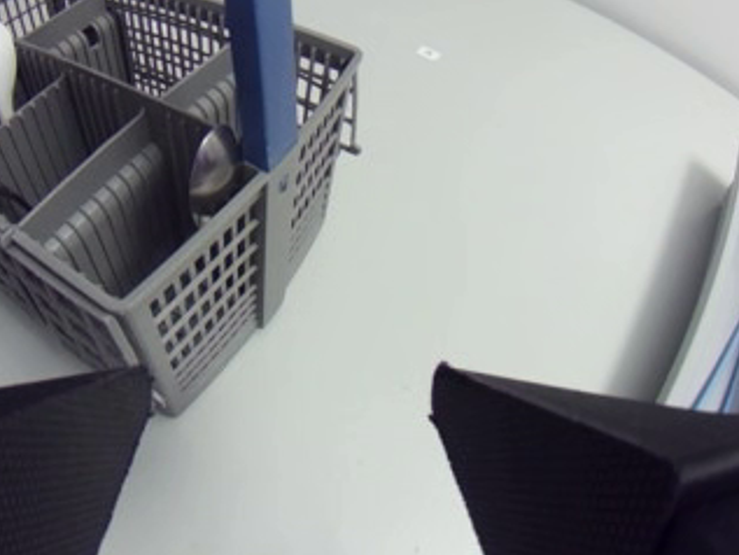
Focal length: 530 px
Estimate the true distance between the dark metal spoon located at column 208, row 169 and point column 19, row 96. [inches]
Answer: around 6.3 in
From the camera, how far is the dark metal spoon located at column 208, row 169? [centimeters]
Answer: around 15.3 cm
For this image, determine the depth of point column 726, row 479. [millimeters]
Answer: around 46 mm
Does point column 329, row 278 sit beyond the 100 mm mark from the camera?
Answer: yes
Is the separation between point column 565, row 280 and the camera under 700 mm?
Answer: yes
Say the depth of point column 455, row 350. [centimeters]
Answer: around 27.8 cm
